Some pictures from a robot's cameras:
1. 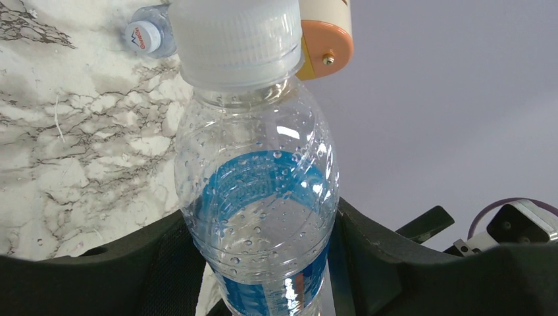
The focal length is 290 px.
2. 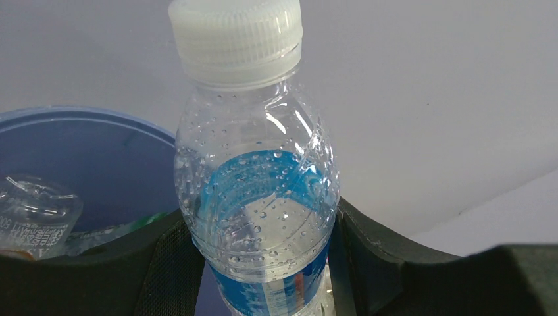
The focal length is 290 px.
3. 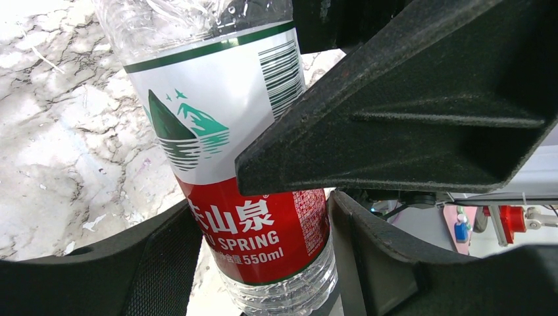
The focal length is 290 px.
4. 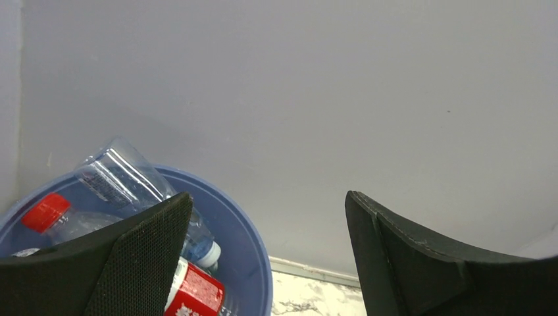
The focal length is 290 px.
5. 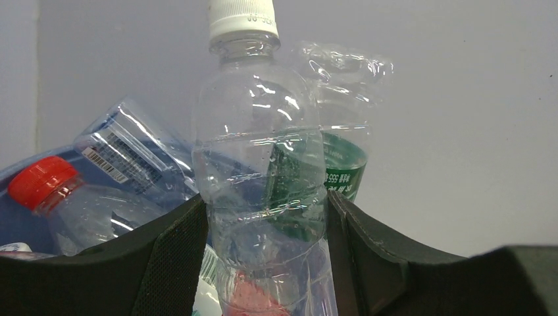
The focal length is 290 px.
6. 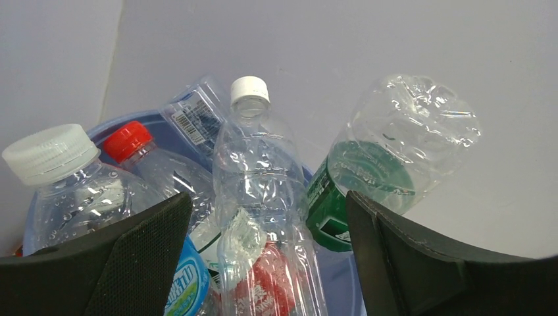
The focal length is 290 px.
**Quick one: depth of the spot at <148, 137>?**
approx. 20.1 cm

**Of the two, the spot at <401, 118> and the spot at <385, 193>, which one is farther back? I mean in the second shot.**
the spot at <385, 193>

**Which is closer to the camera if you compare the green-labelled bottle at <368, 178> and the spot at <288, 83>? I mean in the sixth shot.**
the green-labelled bottle at <368, 178>

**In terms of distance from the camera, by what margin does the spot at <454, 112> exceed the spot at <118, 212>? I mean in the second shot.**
approx. 19.4 cm

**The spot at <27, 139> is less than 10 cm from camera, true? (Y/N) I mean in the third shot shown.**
N

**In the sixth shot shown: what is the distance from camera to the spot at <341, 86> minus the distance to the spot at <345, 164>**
approx. 21.8 cm

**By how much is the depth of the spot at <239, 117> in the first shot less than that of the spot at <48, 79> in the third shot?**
13.2 cm

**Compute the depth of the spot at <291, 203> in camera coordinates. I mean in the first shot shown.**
approx. 9.4 cm

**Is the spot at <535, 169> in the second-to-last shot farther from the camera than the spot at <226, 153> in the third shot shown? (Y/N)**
Y

